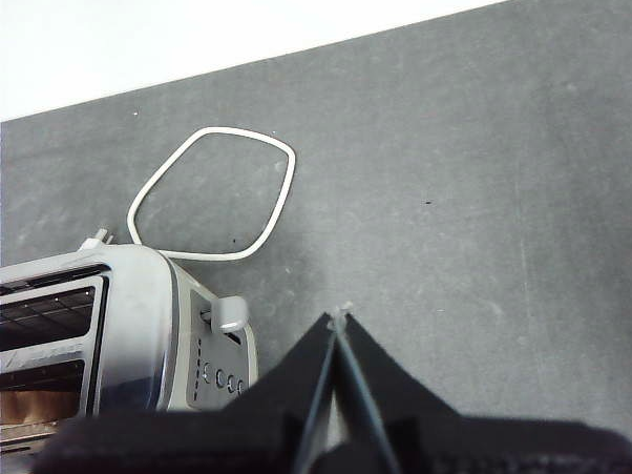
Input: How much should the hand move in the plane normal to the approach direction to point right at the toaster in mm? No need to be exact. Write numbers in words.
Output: one hundred fifty-three millimetres left / one hundred two millimetres down
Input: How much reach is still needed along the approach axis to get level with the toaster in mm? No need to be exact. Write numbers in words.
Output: one hundred fifty-four millimetres
